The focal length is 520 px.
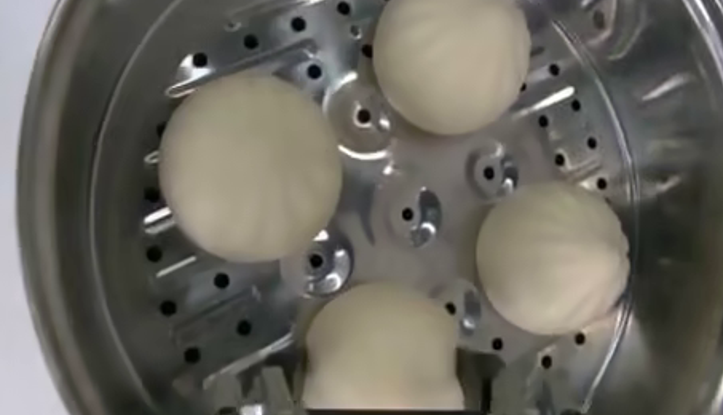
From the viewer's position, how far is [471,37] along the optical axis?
22.6 cm

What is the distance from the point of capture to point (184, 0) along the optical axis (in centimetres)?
22.6

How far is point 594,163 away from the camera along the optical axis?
0.284m

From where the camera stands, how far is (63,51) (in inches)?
6.22

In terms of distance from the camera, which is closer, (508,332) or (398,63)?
(398,63)

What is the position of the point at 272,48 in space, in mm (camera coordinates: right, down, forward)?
(-41, -72, 243)

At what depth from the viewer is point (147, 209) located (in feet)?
0.720

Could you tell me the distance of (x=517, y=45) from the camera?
9.25 inches

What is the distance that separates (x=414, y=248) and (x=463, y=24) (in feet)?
0.335

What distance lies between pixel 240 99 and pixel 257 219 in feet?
0.157

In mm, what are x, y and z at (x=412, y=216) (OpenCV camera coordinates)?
(25, 5, 255)

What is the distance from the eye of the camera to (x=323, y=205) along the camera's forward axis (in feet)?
0.685

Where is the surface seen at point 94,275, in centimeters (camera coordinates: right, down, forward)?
(-9.9, 2.5, 19.0)

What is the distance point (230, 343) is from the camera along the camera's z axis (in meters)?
0.226

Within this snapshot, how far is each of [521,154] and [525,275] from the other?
72 mm

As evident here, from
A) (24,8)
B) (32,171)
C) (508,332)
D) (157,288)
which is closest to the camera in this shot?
(32,171)

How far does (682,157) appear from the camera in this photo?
256mm

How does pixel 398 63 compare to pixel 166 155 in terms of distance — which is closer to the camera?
pixel 166 155

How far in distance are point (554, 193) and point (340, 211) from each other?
0.100 meters

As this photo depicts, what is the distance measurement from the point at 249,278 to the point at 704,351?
0.203 meters

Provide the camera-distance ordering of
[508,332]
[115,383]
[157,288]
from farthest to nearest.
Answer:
[508,332] → [157,288] → [115,383]

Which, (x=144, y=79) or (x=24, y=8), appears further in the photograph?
(x=24, y=8)

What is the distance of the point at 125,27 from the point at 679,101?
0.246 metres
